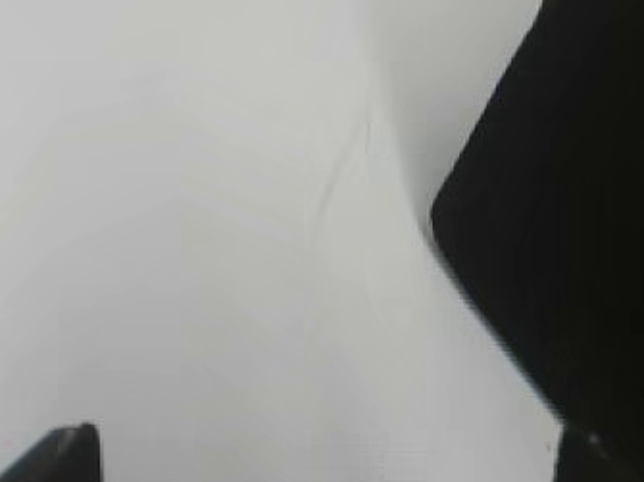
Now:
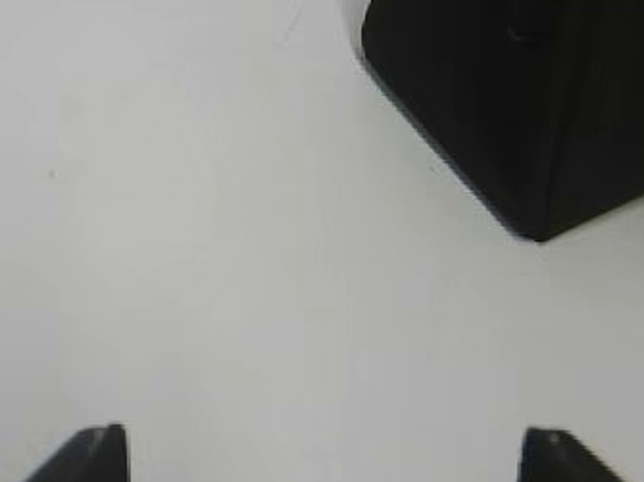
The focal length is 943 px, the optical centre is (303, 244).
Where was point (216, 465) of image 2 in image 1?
out of view
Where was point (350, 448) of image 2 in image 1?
out of view
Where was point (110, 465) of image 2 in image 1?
on the gripper
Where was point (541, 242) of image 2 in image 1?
out of view
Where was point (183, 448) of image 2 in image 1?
out of view
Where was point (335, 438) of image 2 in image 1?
out of view
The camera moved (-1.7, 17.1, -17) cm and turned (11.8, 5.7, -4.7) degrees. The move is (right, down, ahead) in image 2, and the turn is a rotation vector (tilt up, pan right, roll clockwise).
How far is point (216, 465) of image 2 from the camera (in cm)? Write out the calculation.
Same point in image 1: out of view, so can't triangulate
Depth by eye ~ 36.6 cm
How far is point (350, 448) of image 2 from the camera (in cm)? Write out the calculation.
Same point in image 1: out of view, so can't triangulate
Depth by eye ~ 37.5 cm
